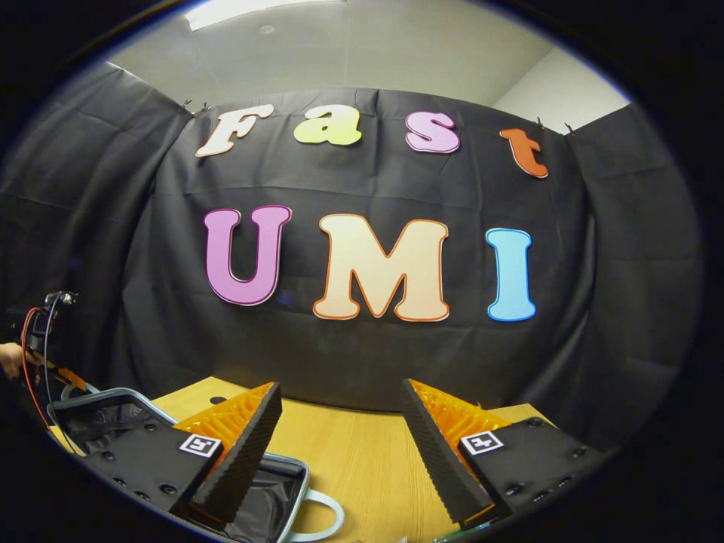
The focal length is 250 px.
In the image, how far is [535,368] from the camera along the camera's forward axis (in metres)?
0.64

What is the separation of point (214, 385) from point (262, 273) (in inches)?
19.13

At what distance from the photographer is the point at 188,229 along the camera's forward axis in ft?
2.22

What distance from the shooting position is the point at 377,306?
652 millimetres

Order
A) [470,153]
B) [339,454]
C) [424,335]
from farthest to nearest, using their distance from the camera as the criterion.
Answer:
[470,153]
[424,335]
[339,454]

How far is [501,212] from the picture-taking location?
693 mm

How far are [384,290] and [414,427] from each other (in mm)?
548

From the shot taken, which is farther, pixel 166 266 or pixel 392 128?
pixel 392 128

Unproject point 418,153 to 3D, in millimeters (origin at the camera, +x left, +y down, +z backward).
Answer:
(-206, -467, -737)

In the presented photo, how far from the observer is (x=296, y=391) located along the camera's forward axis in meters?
0.65

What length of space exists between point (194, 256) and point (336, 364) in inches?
24.06

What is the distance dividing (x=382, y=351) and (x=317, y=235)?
1.359ft

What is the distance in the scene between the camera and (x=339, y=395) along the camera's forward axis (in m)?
0.65

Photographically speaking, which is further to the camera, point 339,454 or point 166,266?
point 166,266

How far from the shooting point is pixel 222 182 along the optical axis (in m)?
0.70

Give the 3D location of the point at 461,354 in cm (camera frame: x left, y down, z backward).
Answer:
(-30.0, 27.5, -64.1)

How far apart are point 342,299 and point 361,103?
2.906 feet

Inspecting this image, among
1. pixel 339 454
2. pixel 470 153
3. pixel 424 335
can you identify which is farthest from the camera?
pixel 470 153

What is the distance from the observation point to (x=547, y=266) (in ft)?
2.14

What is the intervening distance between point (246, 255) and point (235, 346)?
33.0 cm

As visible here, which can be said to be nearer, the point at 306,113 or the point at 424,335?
the point at 424,335

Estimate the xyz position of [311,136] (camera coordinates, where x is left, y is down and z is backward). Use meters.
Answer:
(0.175, -0.563, -0.746)

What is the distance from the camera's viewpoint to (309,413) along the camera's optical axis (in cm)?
60.3
